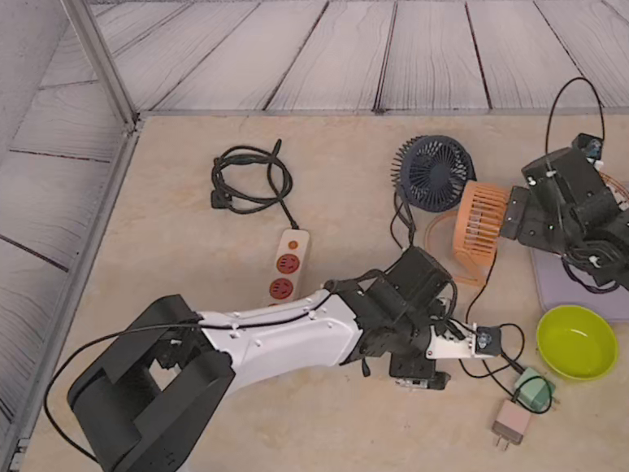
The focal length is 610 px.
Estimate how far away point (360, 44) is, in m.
1.146
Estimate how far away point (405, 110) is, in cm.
126.8
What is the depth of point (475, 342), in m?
0.743
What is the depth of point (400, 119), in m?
1.240
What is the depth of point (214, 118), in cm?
124.0
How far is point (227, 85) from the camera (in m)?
1.226
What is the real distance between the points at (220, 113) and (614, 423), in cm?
89.7
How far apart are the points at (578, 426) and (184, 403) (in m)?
0.606
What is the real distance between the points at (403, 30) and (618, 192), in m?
0.476
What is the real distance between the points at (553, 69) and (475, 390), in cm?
62.3
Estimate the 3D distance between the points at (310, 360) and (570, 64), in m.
0.825
